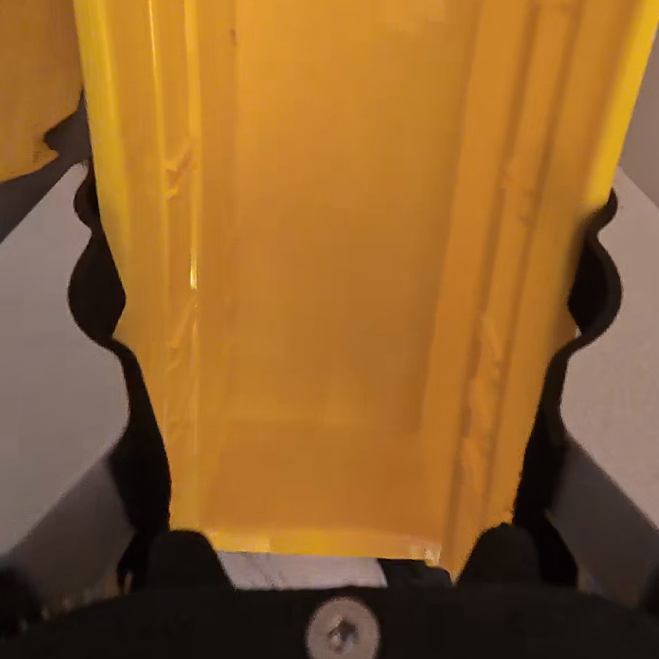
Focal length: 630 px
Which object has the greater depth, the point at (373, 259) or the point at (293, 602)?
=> point at (373, 259)
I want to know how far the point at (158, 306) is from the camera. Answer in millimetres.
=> 152
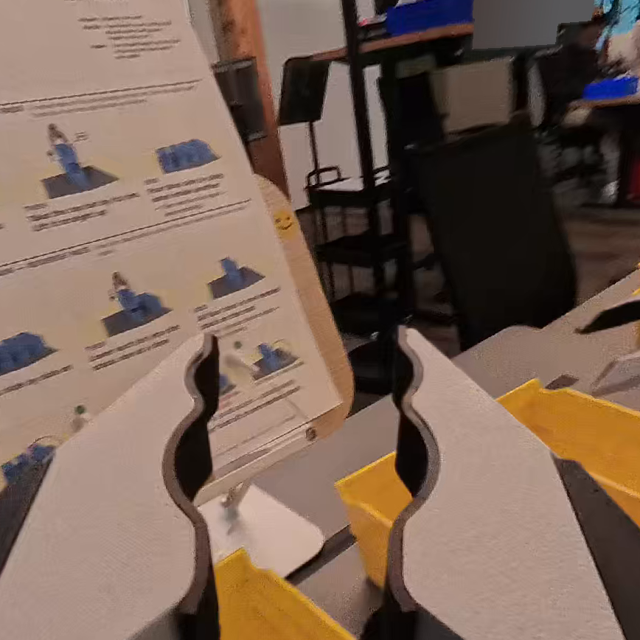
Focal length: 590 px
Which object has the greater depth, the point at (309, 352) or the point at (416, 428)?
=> point at (309, 352)
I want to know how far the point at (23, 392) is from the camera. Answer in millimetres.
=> 383
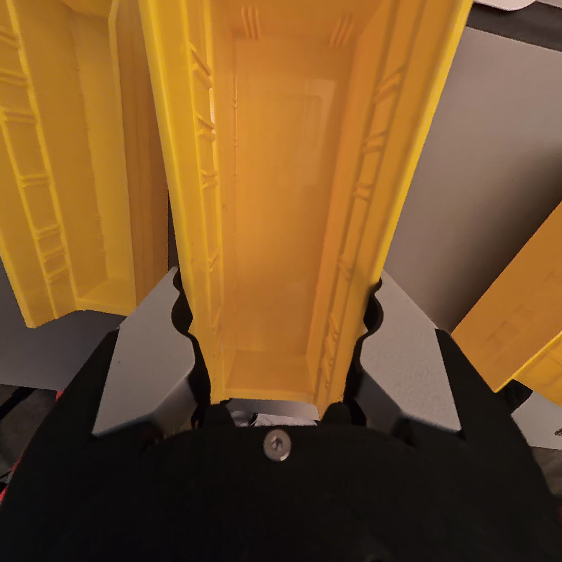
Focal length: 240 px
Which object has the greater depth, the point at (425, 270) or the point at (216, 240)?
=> point at (425, 270)
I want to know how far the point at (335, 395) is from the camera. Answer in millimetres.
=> 169
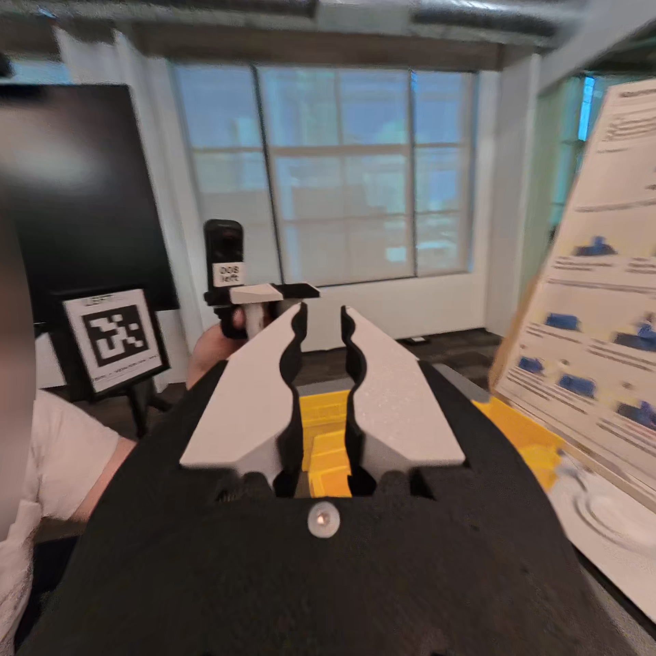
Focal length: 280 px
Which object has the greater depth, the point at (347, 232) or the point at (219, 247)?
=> point at (347, 232)
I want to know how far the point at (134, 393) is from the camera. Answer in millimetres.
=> 881
